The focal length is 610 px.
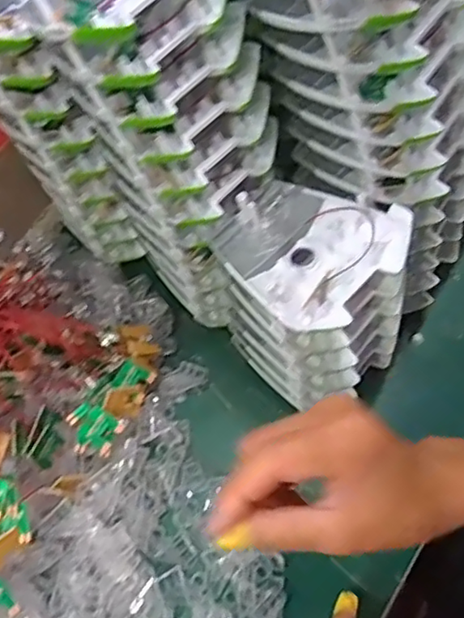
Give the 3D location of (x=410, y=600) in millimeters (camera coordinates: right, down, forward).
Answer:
(162, 266, 542)

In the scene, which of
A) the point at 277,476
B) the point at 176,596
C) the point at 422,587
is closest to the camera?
the point at 277,476

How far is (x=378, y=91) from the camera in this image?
1.173 ft

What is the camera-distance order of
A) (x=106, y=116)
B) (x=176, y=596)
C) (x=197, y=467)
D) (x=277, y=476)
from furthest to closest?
(x=197, y=467), (x=176, y=596), (x=106, y=116), (x=277, y=476)

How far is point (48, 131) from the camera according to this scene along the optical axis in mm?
434

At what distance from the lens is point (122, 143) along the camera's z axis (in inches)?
14.46

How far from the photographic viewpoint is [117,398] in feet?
1.393

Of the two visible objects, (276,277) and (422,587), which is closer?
(276,277)

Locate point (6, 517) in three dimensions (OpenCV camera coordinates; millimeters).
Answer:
(-144, 134, 376)

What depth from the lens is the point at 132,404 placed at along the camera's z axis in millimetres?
440

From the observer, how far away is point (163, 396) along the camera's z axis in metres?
0.479

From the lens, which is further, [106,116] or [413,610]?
[413,610]

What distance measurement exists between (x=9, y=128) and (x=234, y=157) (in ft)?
0.556

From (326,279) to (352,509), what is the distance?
141mm

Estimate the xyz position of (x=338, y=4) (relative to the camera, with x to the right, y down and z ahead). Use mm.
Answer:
(57, -163, 338)

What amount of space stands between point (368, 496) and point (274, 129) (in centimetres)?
24.3

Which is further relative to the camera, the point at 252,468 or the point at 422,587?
the point at 422,587

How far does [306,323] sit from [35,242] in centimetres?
29.9

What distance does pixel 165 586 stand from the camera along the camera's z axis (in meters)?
0.410

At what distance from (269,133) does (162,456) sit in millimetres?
242

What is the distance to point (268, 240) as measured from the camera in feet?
1.303

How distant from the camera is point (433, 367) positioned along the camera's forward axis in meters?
0.484

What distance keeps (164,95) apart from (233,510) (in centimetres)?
23.1
